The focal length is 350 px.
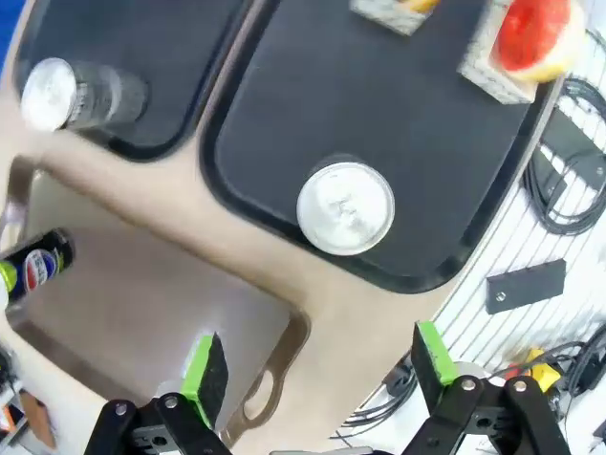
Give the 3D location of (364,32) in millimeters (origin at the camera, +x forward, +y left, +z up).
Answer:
(257, -52, 163)

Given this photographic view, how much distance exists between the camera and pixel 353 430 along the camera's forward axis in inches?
20.38

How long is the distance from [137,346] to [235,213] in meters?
0.222

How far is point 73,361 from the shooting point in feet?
1.280

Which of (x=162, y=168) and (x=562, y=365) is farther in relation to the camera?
(x=562, y=365)

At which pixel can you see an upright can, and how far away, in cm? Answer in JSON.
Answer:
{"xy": [345, 206], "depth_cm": 18.3}

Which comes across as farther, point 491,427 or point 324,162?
point 324,162

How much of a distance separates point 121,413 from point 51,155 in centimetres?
35.1

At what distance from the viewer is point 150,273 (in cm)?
33.9

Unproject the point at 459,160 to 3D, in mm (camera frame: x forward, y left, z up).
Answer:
(283, -138, 60)

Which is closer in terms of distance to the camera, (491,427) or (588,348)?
(491,427)

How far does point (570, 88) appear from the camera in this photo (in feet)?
1.218

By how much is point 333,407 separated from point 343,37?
0.396 meters

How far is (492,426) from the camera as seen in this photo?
8.5 cm

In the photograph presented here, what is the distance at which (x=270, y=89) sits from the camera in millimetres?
278

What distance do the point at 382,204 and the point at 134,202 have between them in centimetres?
25.3

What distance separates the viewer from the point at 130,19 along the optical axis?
26.2cm

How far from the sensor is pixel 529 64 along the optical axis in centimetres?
18.7
